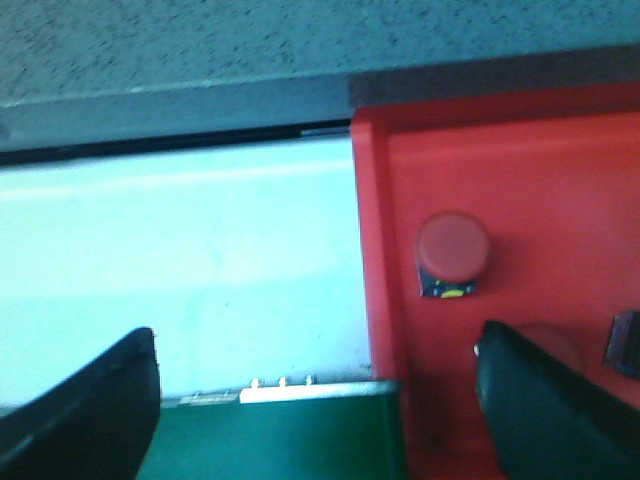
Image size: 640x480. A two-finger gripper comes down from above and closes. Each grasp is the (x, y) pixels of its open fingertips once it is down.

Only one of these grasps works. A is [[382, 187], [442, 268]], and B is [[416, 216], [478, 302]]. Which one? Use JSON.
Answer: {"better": "B", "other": "finger_hits_object"}

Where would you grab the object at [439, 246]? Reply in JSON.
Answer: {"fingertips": [[398, 232], [496, 284]]}

